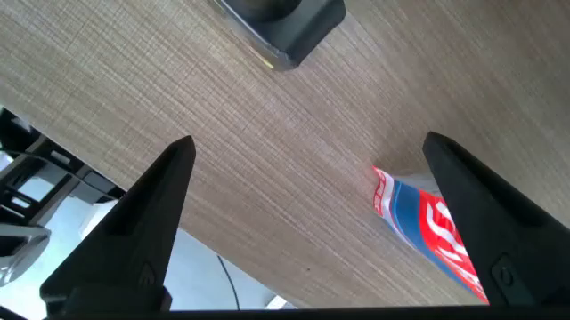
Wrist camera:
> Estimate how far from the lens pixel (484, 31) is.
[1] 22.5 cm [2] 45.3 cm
[1]
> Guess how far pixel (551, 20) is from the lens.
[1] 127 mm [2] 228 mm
[2]
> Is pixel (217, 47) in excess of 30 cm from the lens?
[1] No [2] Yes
[1]
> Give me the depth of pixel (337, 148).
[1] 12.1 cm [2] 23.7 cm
[2]
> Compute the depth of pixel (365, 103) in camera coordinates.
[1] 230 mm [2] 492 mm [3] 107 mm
[1]
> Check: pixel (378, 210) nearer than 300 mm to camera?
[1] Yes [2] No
[1]
